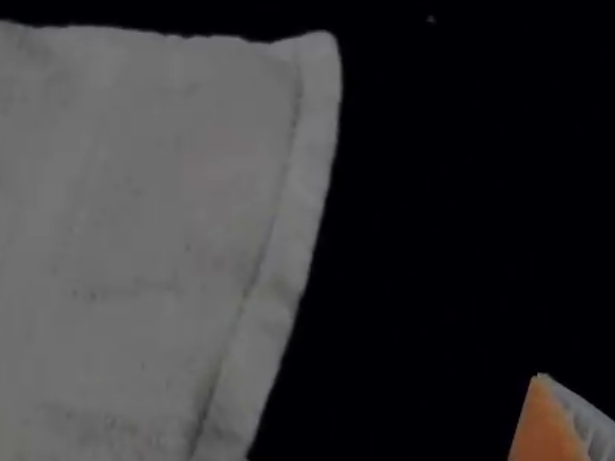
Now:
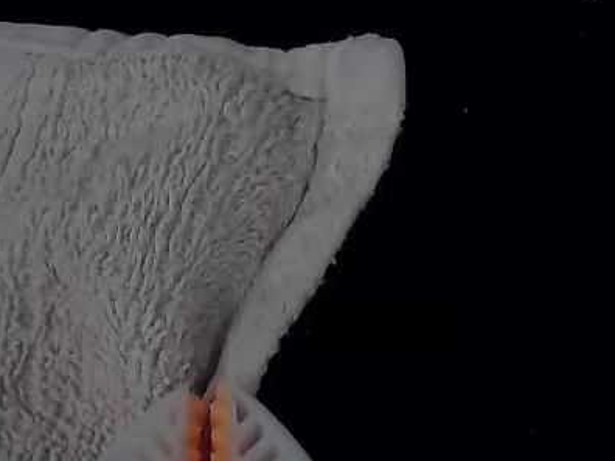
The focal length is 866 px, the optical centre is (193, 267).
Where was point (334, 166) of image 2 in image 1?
[302, 93]
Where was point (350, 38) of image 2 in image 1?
[307, 35]
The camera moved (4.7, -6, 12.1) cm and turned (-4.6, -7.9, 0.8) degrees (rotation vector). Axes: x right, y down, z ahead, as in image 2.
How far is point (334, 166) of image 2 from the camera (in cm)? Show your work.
Match in image 1: (302, 93)
Lens distortion: small
With the camera's turn undone = (302, 93) rotated by (4.6, 7.9, -0.8) degrees = (427, 11)
Disparity in y = 11 − 166 = -155 px
Pixels from centre = 11 − 267 = -256 px
Depth = (focal length × move down − pixels from centre × move ahead) ÷ disparity = (866 × (-6) − (-256) × 12.1) ÷ (-155) = (-5196 − (-3097.6)) ÷ (-155) = -2098.4 ÷ (-155) = 13.5 cm
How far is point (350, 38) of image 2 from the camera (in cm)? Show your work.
Match in image 1: (307, 35)
Lens distortion: too large to triangulate
Depth by eye ≈ 13.7 cm
